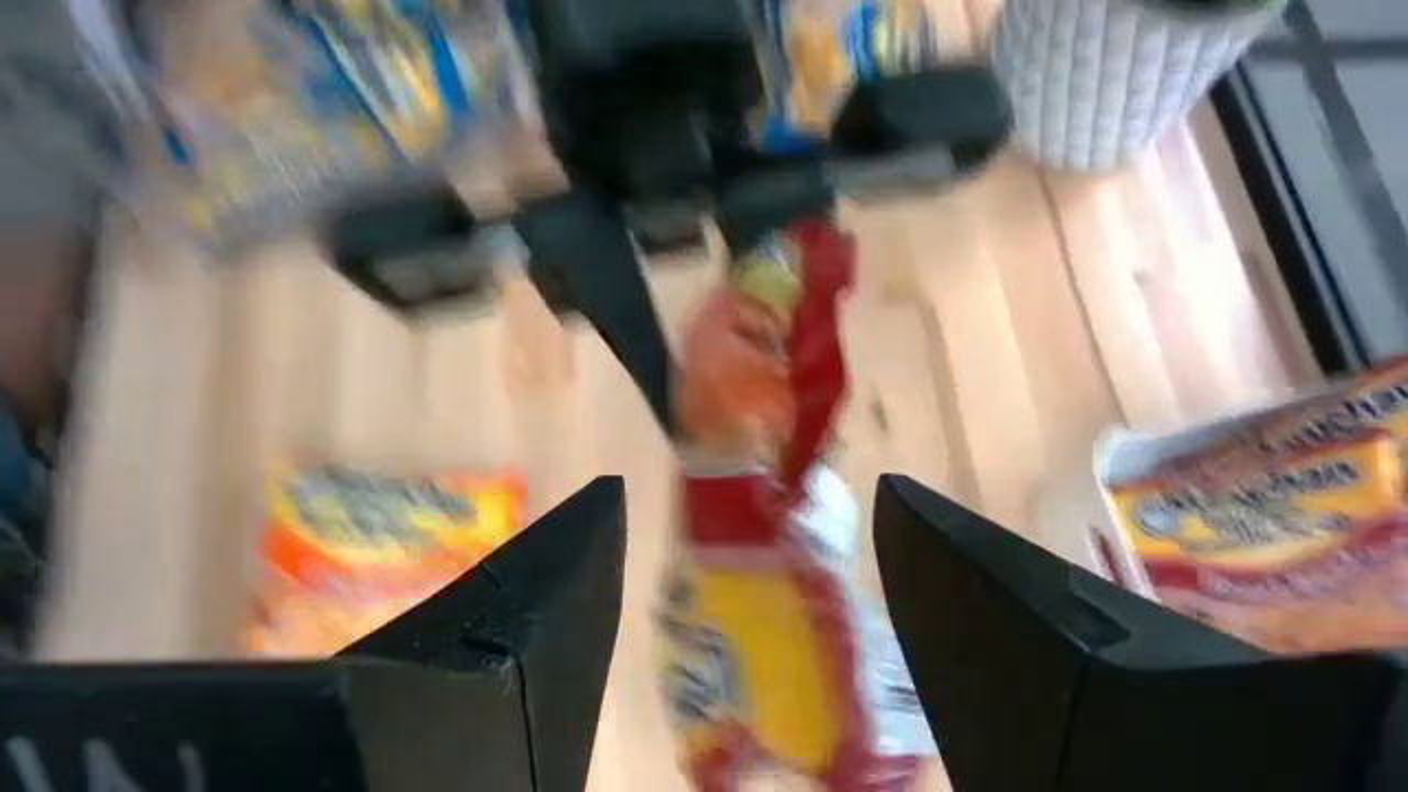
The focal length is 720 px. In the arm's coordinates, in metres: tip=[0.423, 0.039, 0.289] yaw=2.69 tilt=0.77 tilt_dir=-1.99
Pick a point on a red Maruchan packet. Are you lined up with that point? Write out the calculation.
Red Maruchan packet: at (784, 674)
Where the gripper would land if lowered straight down: (755, 564)
Error right in the picture ≈ 0.006 m
Error up in the picture ≈ -0.021 m
Picture right, in the arm's axes = (cos(yaw), sin(yaw)) = (cos(2.69), sin(2.69)) = (-0.900, 0.436)
Picture up, in the arm's axes = (-sin(yaw), cos(yaw)) = (-0.436, -0.900)
Move = error right · picture right + error up · picture up = 0.006 · (-0.900, 0.436) + (-0.021) · (-0.436, -0.900) = (0.004, 0.022) m
Goal = tip + move = (0.423, 0.039) + (0.004, 0.022) = (0.427, 0.061) m
Length of the move = √(0.004² + 0.022²) = 0.022 m
Lined up (within 0.02 m)? 0.022 ≥ 0.02, so no
